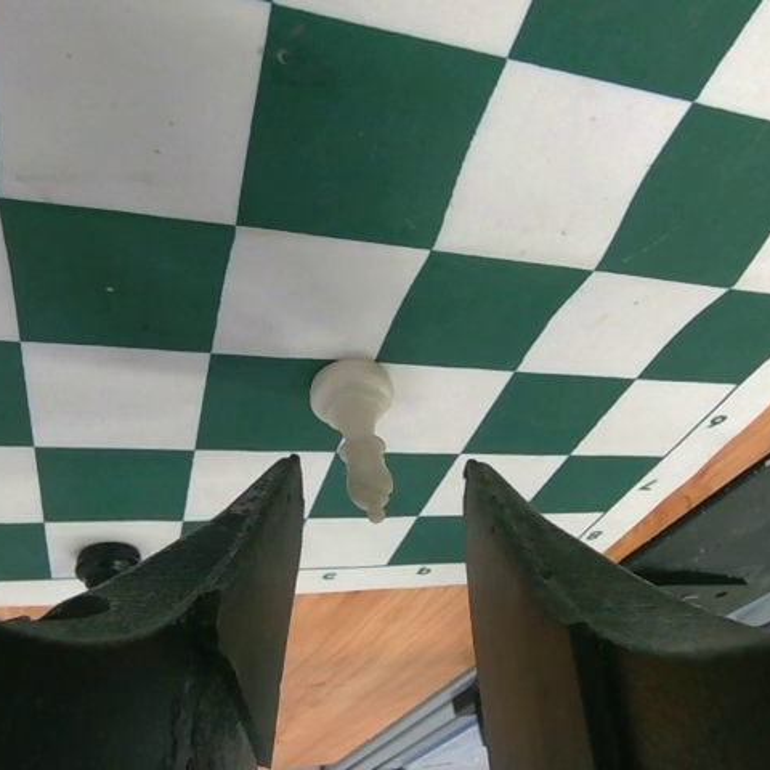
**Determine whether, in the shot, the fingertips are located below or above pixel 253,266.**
below

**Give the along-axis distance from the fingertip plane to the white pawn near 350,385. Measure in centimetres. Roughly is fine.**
around 2 centimetres

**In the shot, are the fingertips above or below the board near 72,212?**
below

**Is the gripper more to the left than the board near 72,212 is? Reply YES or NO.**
NO

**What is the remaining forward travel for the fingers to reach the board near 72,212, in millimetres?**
around 15 millimetres

